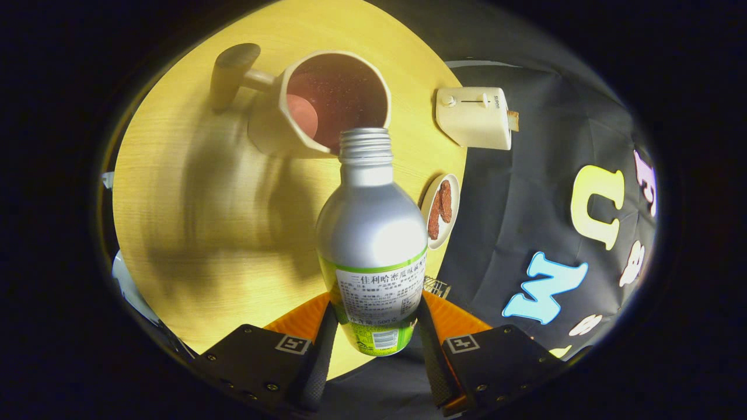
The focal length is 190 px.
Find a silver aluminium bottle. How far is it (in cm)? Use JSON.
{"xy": [372, 233], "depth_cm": 8.1}
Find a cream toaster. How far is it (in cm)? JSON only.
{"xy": [475, 116], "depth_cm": 30.4}
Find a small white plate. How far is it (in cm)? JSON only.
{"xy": [440, 210], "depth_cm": 45.1}
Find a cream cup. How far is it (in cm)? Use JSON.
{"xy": [327, 102], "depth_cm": 15.8}
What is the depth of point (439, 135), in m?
0.416
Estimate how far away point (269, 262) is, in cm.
20.5
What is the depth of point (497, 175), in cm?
58.5
